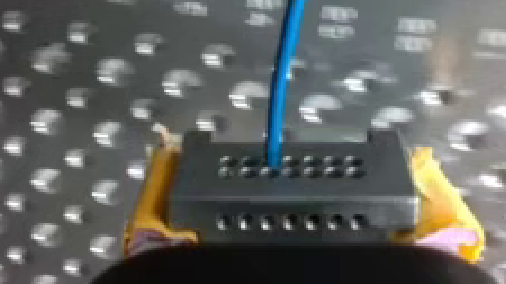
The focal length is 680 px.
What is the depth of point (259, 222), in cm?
10.9
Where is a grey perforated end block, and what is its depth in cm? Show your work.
Location: (338, 194)
Endpoints: (173, 189), (412, 186)
Size in the image = √((412 − 173)² + (189 − 186)²) = 239 px
Physical size ≈ 3.9 cm
Distance from the camera = focal length × physical size ÷ size in the image = 680 × 3.9 ÷ 239 = 11.1 cm
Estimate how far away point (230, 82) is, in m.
0.186
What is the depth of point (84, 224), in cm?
21.4
